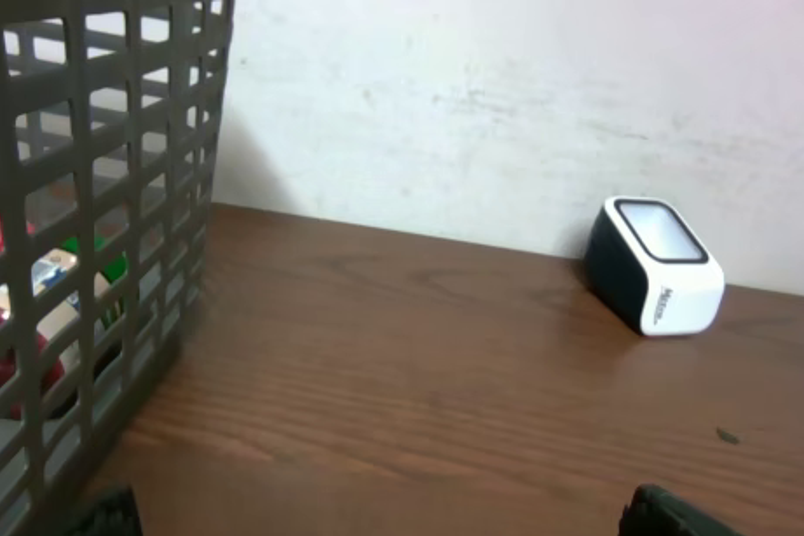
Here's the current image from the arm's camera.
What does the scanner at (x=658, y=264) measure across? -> 14.1 cm
